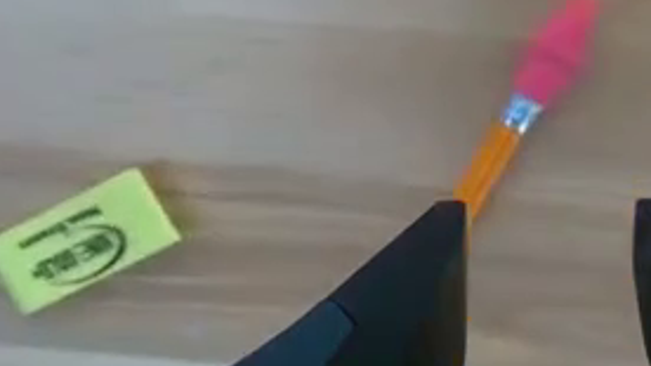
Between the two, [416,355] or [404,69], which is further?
[404,69]

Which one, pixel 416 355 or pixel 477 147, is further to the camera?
pixel 477 147

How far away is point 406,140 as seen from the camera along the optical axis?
0.580ft

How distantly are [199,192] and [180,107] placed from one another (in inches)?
0.82

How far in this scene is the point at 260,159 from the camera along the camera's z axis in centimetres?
18.6

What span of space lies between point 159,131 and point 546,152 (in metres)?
0.09

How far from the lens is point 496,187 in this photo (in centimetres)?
17.6

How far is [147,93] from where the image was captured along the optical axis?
18.6 cm

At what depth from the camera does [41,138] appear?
0.20m

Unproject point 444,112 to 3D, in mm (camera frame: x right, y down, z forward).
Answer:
(27, -16, 173)

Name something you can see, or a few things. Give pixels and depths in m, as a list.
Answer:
- orange pencil [529,100]: 0.164 m
- yellow-green eraser [83,242]: 0.197 m

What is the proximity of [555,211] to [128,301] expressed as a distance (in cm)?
10.8

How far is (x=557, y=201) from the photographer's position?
174 mm

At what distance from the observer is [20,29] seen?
18.7 centimetres

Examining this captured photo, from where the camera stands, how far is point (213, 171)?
0.19 metres

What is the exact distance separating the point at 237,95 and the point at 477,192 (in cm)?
5.9

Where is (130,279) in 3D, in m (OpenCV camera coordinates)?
(-0.046, 0.023, 0.204)

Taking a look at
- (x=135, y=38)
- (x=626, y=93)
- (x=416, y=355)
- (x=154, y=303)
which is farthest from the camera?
(x=154, y=303)
